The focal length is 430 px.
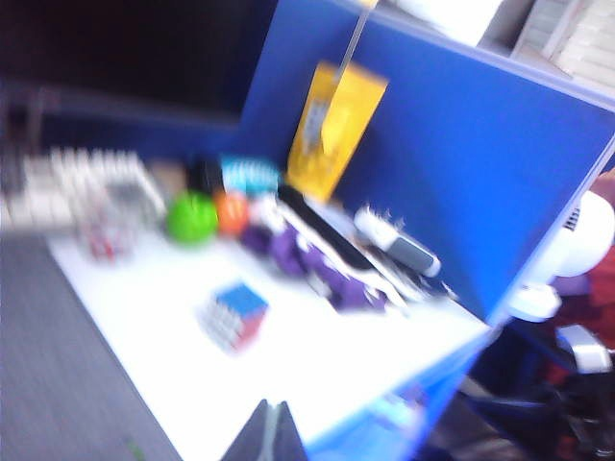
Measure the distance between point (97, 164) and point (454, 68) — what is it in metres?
0.685

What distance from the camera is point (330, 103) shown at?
0.966 metres

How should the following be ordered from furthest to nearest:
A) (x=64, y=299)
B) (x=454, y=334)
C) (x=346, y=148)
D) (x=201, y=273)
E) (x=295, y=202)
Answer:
(x=346, y=148) → (x=295, y=202) → (x=454, y=334) → (x=201, y=273) → (x=64, y=299)

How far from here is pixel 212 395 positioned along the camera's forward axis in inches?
18.66

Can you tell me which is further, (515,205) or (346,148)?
(346,148)

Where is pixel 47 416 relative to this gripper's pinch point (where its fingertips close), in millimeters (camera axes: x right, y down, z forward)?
(-215, 117, 270)

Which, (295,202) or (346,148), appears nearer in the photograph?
(295,202)

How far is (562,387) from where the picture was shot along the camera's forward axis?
1194mm

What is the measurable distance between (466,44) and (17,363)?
0.880 m

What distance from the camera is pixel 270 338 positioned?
589 mm

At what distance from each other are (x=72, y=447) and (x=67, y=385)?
6.5 centimetres

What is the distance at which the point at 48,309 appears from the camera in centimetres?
46.4

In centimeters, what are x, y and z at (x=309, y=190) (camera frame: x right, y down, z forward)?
(-1.3, -9.0, 95.7)

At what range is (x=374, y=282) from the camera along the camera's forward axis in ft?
2.427

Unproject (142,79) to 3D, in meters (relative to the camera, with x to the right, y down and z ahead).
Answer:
(-0.243, -0.214, 0.616)

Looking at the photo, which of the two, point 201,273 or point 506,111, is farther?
point 506,111

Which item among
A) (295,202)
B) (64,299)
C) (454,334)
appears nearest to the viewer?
(64,299)

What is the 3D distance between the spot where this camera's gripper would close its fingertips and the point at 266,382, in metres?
0.449

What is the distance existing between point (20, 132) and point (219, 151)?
385mm

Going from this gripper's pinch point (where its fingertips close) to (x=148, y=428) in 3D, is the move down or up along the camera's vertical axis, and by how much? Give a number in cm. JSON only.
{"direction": "down", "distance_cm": 13.8}

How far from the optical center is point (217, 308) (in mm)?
534

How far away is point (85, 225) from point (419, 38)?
0.739 meters

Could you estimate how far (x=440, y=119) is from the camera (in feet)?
2.957

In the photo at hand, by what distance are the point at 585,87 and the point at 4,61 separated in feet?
2.780

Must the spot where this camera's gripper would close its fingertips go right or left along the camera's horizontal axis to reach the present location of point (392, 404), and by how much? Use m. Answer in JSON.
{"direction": "right", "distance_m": 0.135}

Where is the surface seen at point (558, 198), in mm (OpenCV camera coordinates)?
(427, -59, 771)

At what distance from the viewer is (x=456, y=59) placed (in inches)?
34.21
